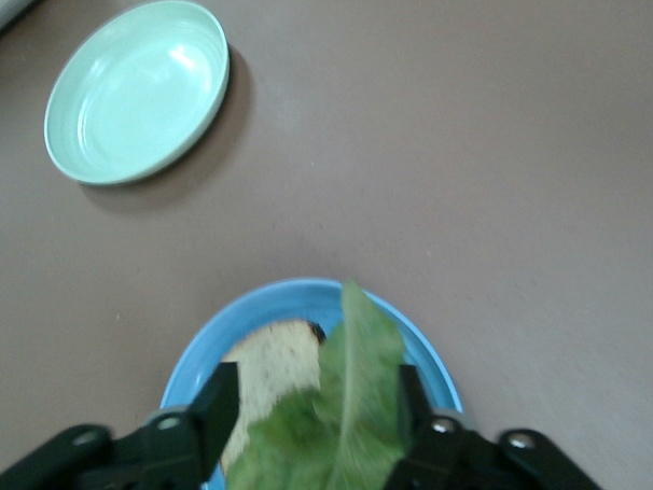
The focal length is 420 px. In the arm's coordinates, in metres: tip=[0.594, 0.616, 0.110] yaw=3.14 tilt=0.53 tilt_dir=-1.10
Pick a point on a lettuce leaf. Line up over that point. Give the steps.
Lettuce leaf: pixel (327, 438)
Spot straight below the gripper: (360, 385)
Gap right in the image ≈ -0.022 m
Gap up in the image ≈ -0.028 m
Image right, in the arm's axes = (cos(yaw), sin(yaw)) = (cos(3.14), sin(3.14)) = (-1.000, 0.002)
Image up, in the arm's axes = (-sin(yaw), cos(yaw)) = (-0.002, -1.000)
Move = gap right × image right + gap up × image up = -0.022 × (-1.000, 0.002) + (-0.028) × (-0.002, -1.000) = (0.022, 0.028) m
Goal = tip + move = (0.594, 0.616) + (0.022, 0.028) = (0.616, 0.644) m
Distance to move = √(0.022² + 0.028²) = 0.036 m
Lined up to begin with (within 0.02 m)? 0.036 ≥ 0.02, so no
